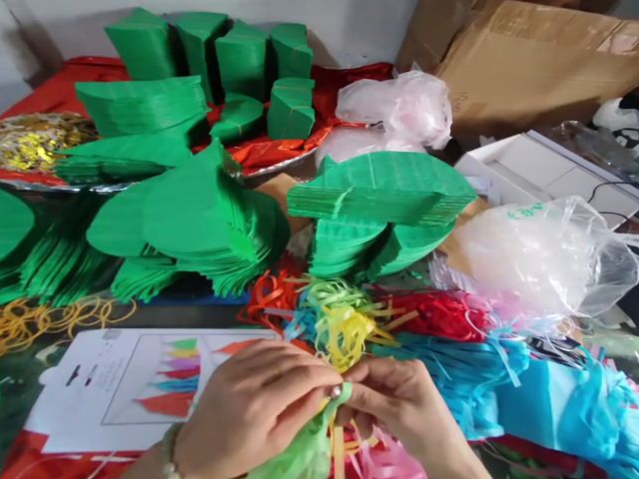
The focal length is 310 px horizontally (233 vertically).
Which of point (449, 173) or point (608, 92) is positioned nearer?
point (449, 173)

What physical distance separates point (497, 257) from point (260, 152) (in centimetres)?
55.7

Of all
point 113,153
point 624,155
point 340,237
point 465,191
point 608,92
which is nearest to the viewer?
point 465,191

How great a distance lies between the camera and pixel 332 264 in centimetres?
51.8

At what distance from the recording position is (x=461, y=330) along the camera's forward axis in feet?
1.58

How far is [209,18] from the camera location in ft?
2.44

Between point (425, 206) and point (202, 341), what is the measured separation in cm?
42.7

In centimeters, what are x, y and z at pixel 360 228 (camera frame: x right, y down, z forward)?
(6.0, -2.3, 45.7)

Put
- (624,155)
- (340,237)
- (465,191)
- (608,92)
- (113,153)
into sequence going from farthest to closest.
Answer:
(624,155), (608,92), (113,153), (340,237), (465,191)

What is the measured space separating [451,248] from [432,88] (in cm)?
45.5

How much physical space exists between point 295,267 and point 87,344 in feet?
1.11

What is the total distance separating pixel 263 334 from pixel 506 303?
0.40m

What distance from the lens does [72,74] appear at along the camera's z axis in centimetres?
87.0

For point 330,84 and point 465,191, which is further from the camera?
point 330,84

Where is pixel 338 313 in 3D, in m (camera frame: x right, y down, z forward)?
(0.029, 0.142, 0.494)

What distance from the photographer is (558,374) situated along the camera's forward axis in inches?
18.37

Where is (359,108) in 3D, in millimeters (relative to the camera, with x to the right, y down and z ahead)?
(89, -390, 653)

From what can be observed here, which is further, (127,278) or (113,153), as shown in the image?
(113,153)

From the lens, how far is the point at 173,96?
23.78 inches

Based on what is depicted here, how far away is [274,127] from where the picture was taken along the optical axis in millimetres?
763

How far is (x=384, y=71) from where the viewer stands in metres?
0.94

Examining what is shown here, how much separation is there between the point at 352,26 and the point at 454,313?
101.0 cm

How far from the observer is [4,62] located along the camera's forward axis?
31.36 inches
